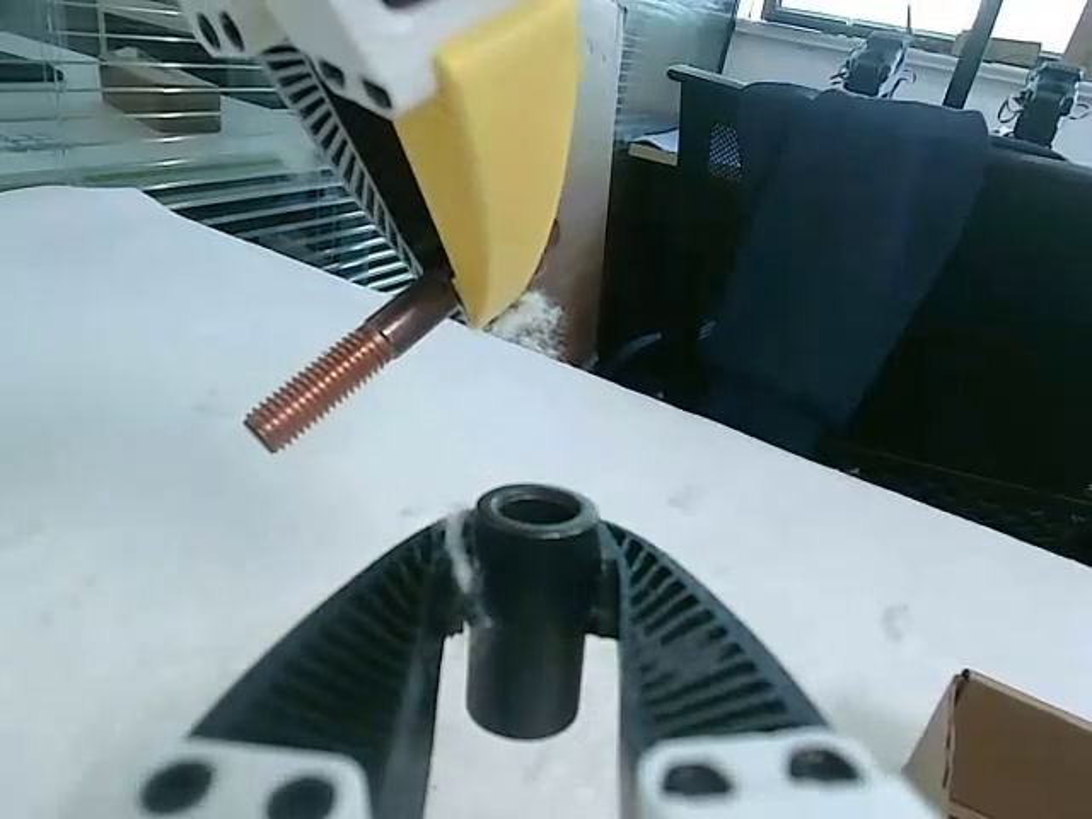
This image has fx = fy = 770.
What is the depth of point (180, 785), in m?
0.072
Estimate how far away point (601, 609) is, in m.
0.120
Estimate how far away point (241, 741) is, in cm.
8.0
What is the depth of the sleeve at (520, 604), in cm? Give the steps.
Real size ≈ 4.0 cm
Edge pixels: (508, 737), (532, 484)
Size in the image = √((532 - 508)² + (737 - 484)²) = 254 px
Distance from the camera = focal length · real size / size in the image = 770 · 4.0 / 254 = 12.1 cm
